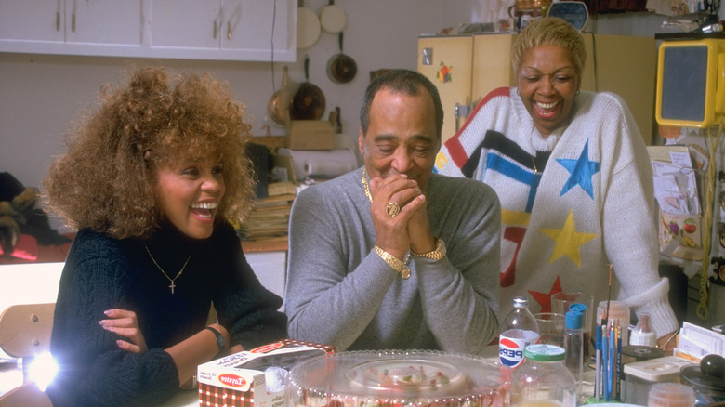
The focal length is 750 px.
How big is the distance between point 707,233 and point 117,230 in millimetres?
2053

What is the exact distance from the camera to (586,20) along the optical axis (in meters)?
3.06

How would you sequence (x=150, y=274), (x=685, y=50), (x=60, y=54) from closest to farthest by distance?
1. (x=150, y=274)
2. (x=685, y=50)
3. (x=60, y=54)

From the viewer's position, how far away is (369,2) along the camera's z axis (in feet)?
15.4

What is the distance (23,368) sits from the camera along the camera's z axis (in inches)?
70.3

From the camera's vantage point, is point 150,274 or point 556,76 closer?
point 150,274

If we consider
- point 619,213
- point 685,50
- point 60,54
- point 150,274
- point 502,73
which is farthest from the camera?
point 60,54

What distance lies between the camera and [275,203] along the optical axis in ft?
12.6

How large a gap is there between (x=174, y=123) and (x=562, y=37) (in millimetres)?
1058

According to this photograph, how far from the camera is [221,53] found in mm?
4125

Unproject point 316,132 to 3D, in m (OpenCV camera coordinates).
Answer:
(-0.27, -0.42, 4.39)

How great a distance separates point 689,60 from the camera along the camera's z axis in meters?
2.38

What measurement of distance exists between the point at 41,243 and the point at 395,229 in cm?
246

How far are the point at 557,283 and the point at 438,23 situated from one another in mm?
3122

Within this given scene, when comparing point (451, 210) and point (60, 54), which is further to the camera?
point (60, 54)

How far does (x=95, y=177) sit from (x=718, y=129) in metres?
2.03

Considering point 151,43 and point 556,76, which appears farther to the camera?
point 151,43

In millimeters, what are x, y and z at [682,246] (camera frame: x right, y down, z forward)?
(1195, 161, 2805)

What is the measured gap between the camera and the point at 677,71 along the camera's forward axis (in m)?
2.42

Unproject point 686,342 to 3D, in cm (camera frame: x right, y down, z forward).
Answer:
(62, 27, 144)

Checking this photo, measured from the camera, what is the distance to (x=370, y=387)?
1061 millimetres

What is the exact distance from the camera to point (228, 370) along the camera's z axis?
1.24 metres

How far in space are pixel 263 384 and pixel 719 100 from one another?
1.77m
